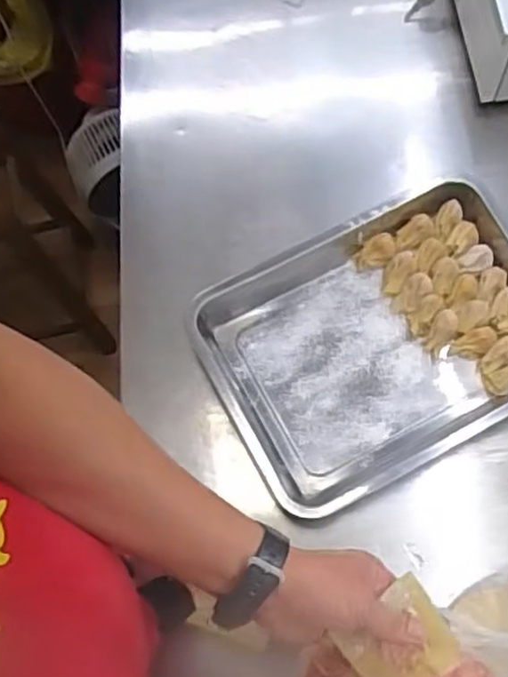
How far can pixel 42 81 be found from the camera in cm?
142.6

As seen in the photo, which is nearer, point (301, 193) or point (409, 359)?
point (409, 359)

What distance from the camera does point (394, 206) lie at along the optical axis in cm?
74.0

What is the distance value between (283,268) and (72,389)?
35.9 cm

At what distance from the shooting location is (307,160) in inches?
33.80

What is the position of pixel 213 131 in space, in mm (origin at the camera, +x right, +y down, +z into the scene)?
(-47, -251, 928)

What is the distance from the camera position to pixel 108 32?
1355mm

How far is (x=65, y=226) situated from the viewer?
1567mm

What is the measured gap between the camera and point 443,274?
2.425 feet

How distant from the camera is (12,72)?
1.400 meters

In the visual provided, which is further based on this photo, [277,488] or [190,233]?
[190,233]

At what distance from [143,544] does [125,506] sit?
29 millimetres

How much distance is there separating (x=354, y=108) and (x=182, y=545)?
2.103ft

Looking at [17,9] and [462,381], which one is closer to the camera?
[462,381]

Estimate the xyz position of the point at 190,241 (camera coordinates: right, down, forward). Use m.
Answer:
(-0.069, -0.106, 0.838)

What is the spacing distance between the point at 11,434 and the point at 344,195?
0.510 meters

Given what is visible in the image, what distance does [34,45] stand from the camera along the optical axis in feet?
4.545

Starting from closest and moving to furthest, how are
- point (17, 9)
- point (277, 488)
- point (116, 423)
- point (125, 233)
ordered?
point (116, 423)
point (277, 488)
point (125, 233)
point (17, 9)

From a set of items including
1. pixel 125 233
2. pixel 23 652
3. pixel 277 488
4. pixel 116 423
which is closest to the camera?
pixel 23 652

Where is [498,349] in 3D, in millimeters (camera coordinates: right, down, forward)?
(248, 12, 706)

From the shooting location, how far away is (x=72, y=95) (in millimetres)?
1427

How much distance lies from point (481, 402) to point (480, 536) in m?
0.138

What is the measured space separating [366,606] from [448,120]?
59.4 centimetres
